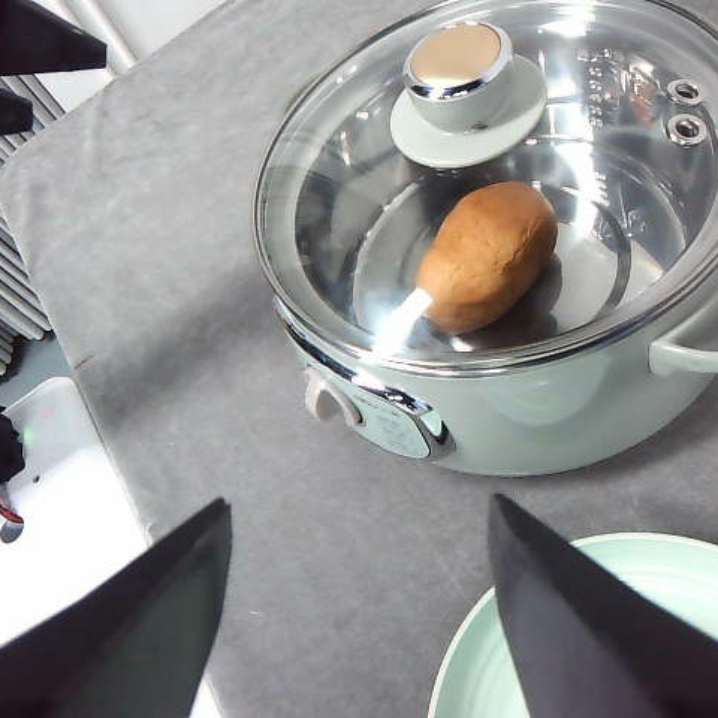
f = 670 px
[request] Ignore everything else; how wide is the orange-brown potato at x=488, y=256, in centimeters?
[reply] Around 6 cm, I'd say.
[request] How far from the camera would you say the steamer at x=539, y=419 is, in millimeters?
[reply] 299 mm from the camera.
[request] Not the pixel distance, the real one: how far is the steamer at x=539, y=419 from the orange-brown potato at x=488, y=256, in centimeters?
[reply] It's about 9 cm.
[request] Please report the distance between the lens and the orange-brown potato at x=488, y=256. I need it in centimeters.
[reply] Roughly 34 cm from the viewpoint.
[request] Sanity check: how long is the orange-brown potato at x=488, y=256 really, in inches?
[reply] That's around 3 in.
